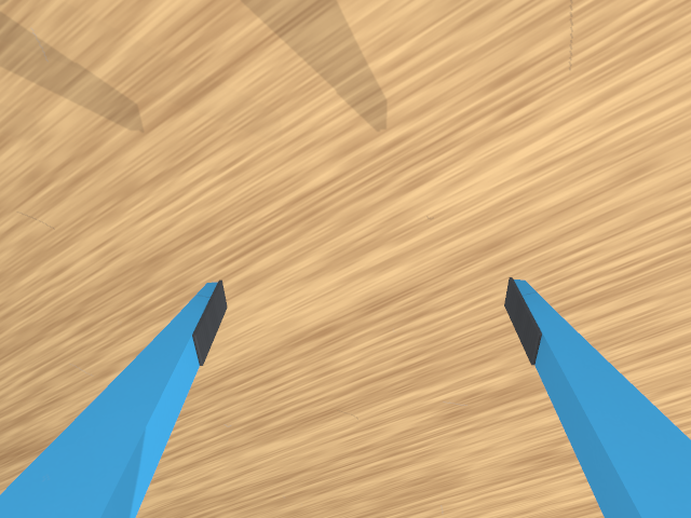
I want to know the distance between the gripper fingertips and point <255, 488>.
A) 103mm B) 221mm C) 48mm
B) 221mm
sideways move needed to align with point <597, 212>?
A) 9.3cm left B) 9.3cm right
B) 9.3cm right
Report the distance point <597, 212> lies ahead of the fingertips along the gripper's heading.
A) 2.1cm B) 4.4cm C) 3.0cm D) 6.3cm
D) 6.3cm
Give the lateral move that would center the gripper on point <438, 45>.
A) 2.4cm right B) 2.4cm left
A) 2.4cm right
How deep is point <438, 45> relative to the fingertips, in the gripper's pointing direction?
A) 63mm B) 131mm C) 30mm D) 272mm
A) 63mm
